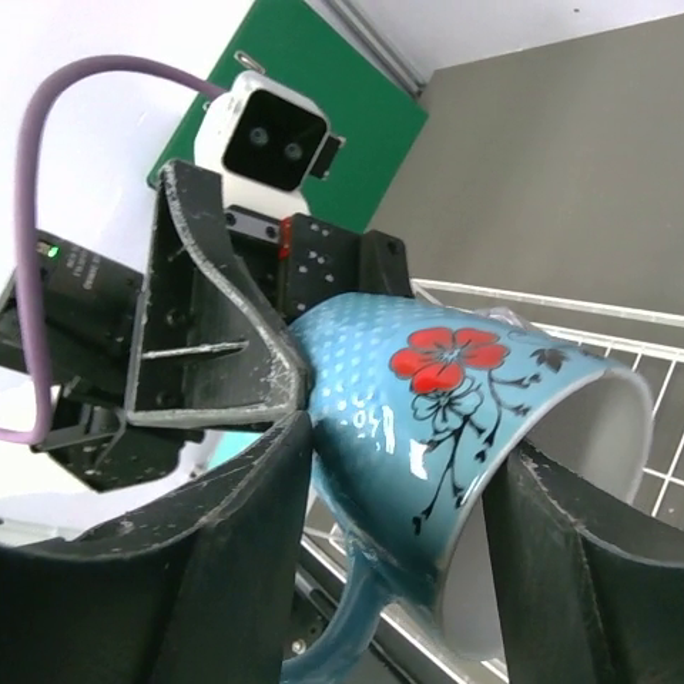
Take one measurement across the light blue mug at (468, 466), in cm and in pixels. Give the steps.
Real size ≈ 8.3 cm
Edge pixels: (464, 656), (472, 315)
Size in pixels = √((472 − 464)² + (656 − 315)²) = 341 px
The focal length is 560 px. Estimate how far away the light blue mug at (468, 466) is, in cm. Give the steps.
Distance = focal length × real size ÷ size in pixels = 560 × 8.3 ÷ 341 = 13.6 cm
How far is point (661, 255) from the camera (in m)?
0.500
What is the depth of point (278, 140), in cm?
25.4
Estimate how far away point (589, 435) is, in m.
0.155
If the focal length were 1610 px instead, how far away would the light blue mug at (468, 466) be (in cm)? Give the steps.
Distance = focal length × real size ÷ size in pixels = 1610 × 8.3 ÷ 341 = 39.2 cm
